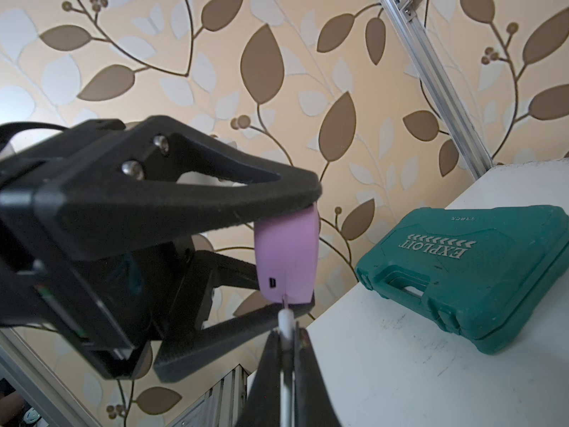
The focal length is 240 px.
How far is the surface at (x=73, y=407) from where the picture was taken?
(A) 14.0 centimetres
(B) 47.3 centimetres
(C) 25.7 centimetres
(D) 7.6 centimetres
(B)
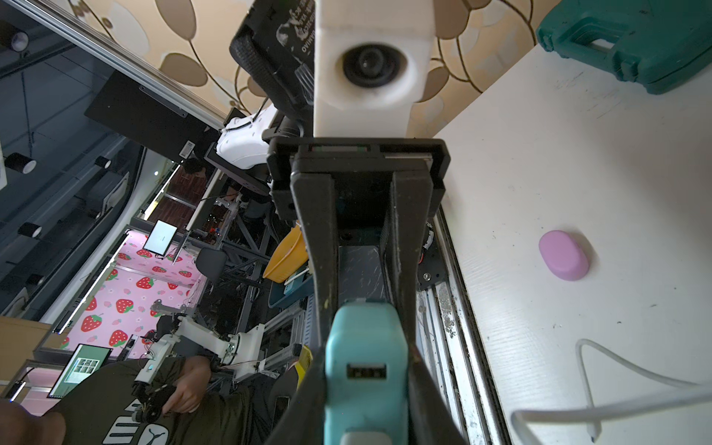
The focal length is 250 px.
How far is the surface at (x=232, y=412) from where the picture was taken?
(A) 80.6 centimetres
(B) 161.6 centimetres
(A)
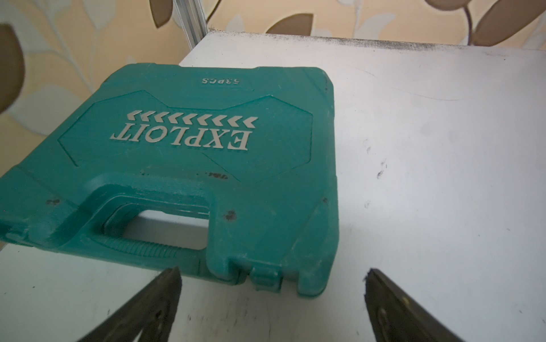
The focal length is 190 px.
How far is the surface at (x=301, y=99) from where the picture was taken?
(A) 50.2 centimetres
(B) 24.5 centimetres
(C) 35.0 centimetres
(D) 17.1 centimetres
(D)
